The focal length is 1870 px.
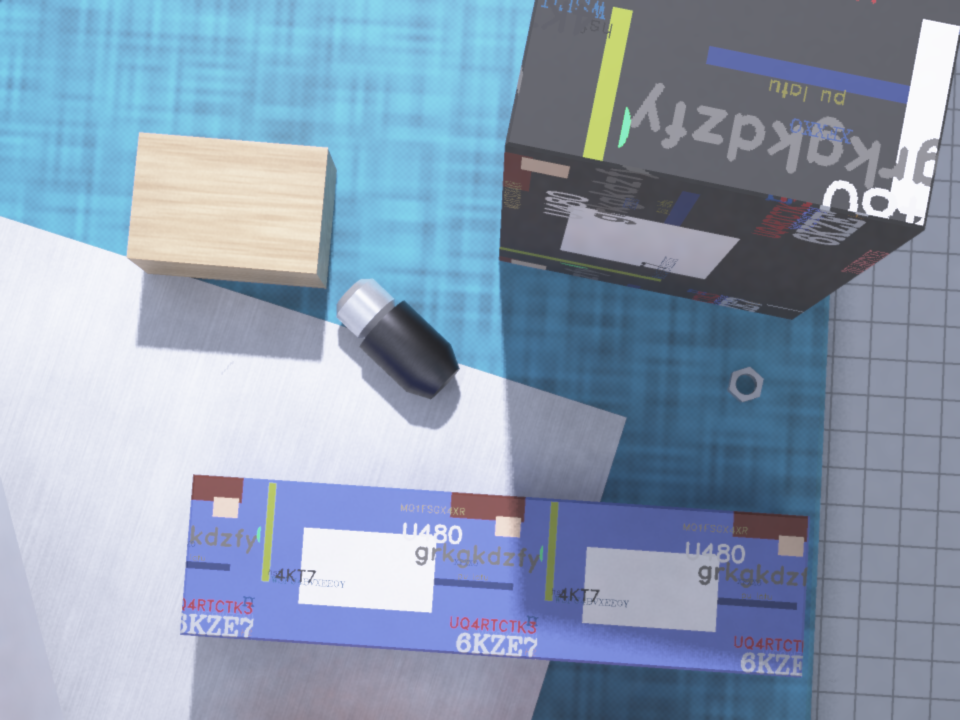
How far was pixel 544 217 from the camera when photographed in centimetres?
48.8

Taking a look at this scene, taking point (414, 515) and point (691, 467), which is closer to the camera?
point (414, 515)

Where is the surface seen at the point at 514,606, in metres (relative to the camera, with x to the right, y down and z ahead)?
(0.010, 0.071, 0.535)

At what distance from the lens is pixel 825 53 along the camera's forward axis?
1.340 feet

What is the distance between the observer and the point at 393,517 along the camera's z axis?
537 millimetres

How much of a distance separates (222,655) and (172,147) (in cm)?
15.5

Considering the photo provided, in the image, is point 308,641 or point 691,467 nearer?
point 308,641

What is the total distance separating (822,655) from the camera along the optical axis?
141.6 centimetres

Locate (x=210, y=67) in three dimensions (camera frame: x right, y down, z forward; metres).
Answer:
(-0.085, -0.092, 0.589)

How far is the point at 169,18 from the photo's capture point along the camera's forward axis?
0.590 m

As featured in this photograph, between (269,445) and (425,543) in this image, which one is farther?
(269,445)

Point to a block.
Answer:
[232,210]

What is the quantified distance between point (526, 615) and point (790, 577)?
0.076m

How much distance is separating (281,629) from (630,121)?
202mm

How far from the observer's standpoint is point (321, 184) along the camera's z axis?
0.550 metres

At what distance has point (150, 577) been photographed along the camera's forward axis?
574 millimetres

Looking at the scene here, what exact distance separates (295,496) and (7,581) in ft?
0.297

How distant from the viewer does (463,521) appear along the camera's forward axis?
0.537 metres
